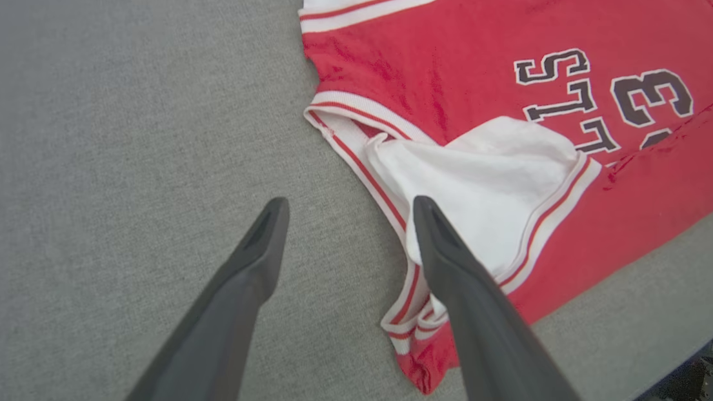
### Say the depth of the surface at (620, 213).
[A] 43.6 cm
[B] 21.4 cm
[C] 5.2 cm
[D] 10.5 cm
B

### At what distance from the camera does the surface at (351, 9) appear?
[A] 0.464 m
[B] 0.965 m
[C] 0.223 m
C

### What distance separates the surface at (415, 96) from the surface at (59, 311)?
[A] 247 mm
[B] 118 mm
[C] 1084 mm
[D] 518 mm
A

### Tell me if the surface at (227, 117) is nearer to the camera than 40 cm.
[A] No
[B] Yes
B

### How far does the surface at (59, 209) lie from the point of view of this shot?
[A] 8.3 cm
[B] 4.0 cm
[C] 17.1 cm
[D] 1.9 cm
C

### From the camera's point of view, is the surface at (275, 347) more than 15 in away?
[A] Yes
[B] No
B

